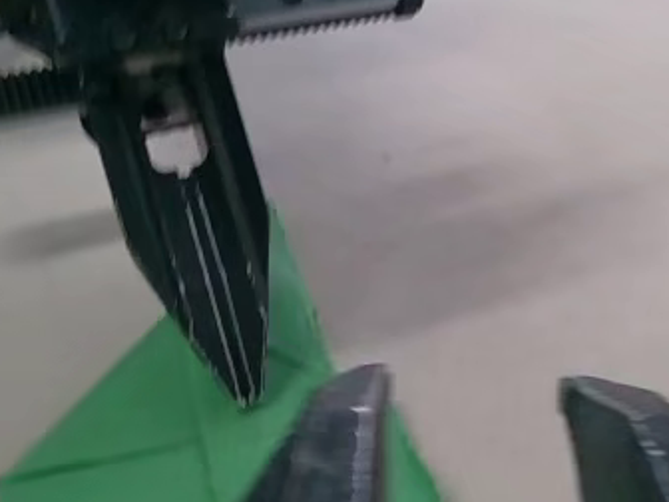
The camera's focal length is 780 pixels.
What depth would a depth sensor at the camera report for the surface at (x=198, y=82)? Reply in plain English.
The distance between the lens and the surface at (x=198, y=82) is 17.1 cm.
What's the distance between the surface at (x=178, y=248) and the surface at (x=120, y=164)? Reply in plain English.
The straight-line distance between the surface at (x=178, y=248) and the surface at (x=120, y=164) is 2.1 cm.
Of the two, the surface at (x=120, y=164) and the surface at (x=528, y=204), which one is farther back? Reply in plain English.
Of the surface at (x=120, y=164) and the surface at (x=528, y=204), the one with the larger depth is the surface at (x=528, y=204).
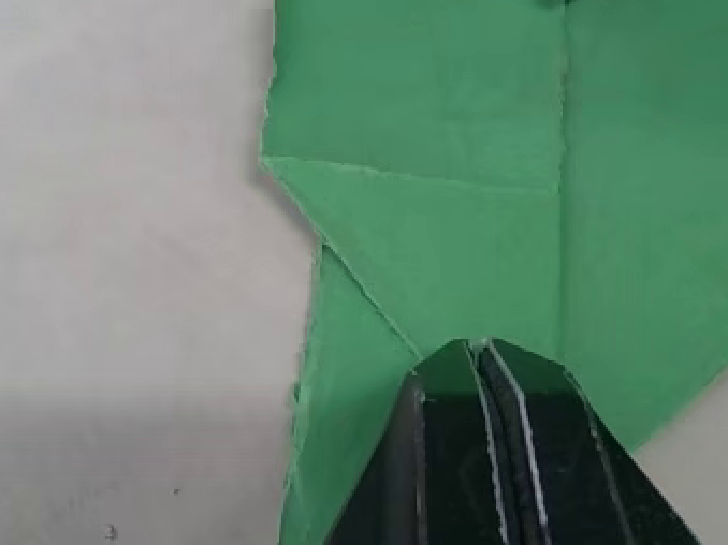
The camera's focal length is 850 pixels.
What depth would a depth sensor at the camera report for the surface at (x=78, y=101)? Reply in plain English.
The distance between the lens and the surface at (x=78, y=101) is 12.9 cm.
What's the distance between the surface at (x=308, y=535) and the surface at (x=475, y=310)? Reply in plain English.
The straight-line distance between the surface at (x=308, y=535) and the surface at (x=475, y=310) is 3.4 cm.
